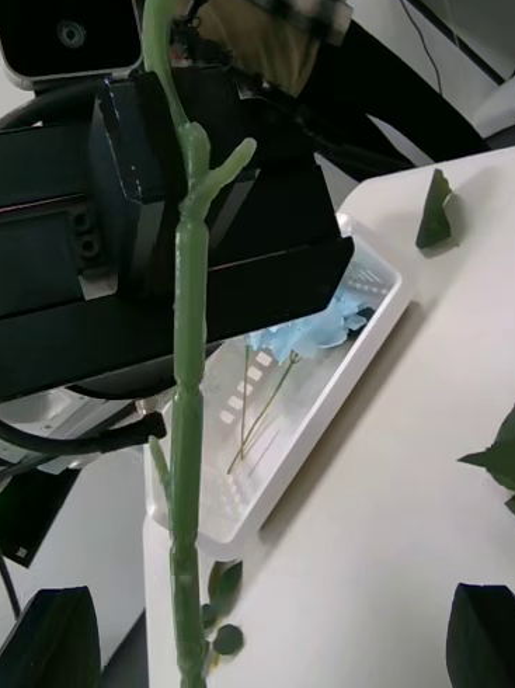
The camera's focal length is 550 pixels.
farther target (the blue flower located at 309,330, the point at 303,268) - The blue flower located at 309,330.
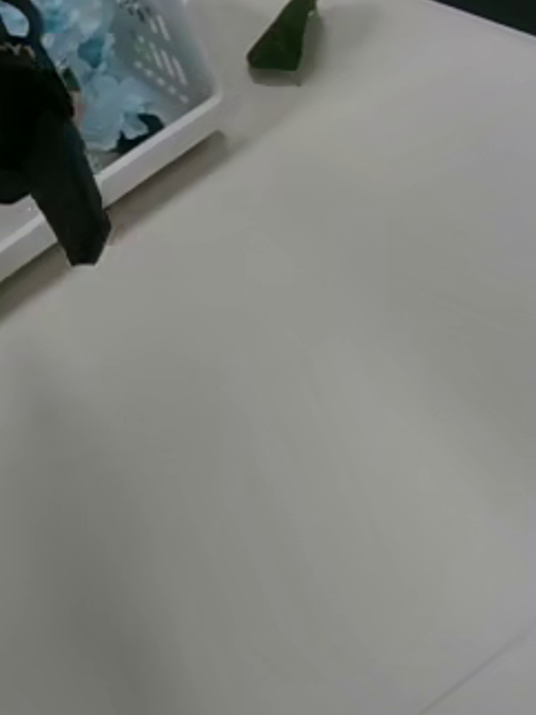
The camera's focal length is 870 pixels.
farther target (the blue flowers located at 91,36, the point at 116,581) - The blue flowers located at 91,36.
